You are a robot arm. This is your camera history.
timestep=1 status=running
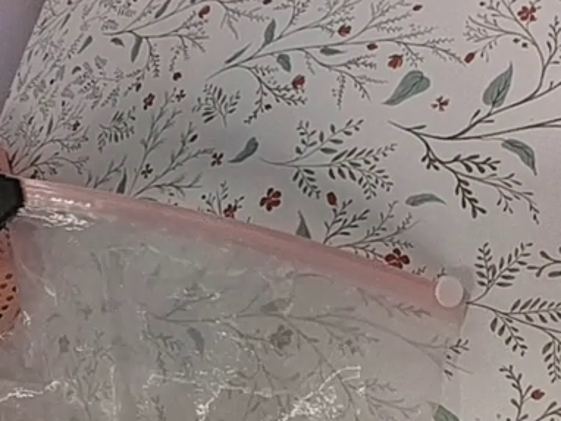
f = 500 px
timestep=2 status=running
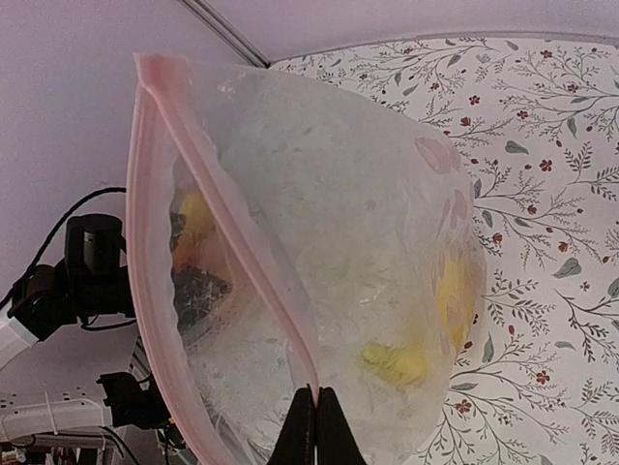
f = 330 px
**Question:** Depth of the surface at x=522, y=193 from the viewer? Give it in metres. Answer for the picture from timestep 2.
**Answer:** 0.325

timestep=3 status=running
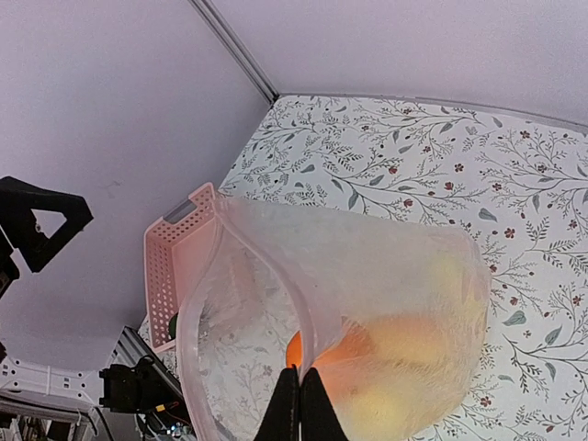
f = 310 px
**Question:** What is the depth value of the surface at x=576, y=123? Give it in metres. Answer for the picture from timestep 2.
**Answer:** 0.302

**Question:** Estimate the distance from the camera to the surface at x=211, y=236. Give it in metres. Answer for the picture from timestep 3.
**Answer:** 0.656

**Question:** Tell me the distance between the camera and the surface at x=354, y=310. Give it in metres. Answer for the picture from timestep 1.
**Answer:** 0.290

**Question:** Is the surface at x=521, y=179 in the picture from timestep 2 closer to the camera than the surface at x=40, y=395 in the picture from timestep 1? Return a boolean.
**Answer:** True

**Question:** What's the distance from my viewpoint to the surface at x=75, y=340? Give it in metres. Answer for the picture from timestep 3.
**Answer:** 0.565

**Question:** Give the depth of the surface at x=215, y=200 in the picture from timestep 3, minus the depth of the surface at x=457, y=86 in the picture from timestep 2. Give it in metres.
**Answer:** 0.174

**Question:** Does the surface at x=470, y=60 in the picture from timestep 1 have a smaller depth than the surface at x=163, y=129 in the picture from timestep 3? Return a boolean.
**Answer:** True

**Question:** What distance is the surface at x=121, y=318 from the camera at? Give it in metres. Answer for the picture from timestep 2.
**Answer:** 0.629

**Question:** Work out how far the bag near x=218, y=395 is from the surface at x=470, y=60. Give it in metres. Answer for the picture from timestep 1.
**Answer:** 0.275

